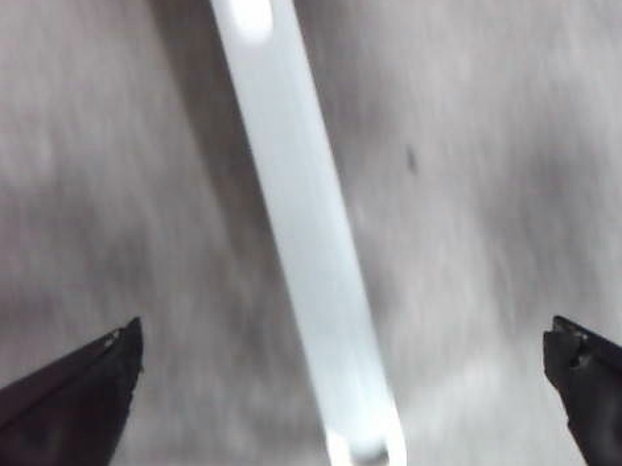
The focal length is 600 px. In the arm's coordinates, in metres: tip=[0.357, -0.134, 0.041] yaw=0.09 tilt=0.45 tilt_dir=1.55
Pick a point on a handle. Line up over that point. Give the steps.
Handle: pixel (299, 205)
Going straight down, the gripper lands at: (343, 332)
Gap right in the image ≈ -0.010 m
Gap up in the image ≈ 0.032 m
Image right, in the arm's axes = (cos(yaw), sin(yaw)) = (cos(0.09), sin(0.09)) = (0.996, 0.090)
Image up, in the arm's axes = (-sin(yaw), cos(yaw)) = (-0.090, 0.996)
Move = gap right · image right + gap up · image up = -0.010 · (0.996, 0.090) + 0.032 · (-0.090, 0.996) = (-0.013, 0.031) m
Goal = tip + move = (0.357, -0.134) + (-0.013, 0.031) = (0.344, -0.103) m
Distance to move = √((-0.013)² + 0.031²) = 0.034 m
Already lined up (within 0.02 m)? 0.034 ≥ 0.02, so no
